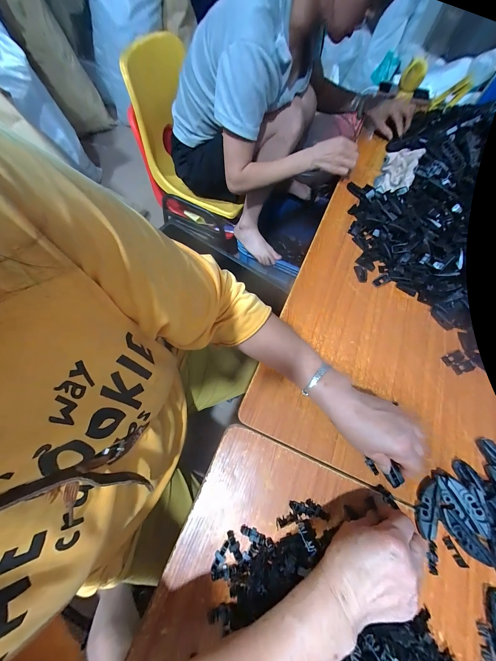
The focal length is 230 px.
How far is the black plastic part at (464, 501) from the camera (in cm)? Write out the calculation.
Edges: (436, 475), (491, 533)
Actual span ≈ 10.9 cm
Span in the image = √((491 − 436)² + (533 − 475)²) = 80 px
Depth = focal length × actual span / span in the image = 230 × 10.9 / 80 = 31.3 cm
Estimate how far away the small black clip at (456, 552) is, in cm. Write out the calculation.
Edges: (444, 536), (465, 568)
Actual span ≈ 5.1 cm
Span in the image = √((465 − 444)² + (568 − 536)²) = 38 px
Depth = focal length × actual span / span in the image = 230 × 5.1 / 38 = 30.9 cm
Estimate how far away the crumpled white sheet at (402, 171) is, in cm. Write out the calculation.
Edges: (373, 188), (425, 148)
Actual span ≈ 16.6 cm
Span in the image = √((425 − 373)² + (188 − 148)²) = 66 px
Depth = focal length × actual span / span in the image = 230 × 16.6 / 66 = 57.8 cm
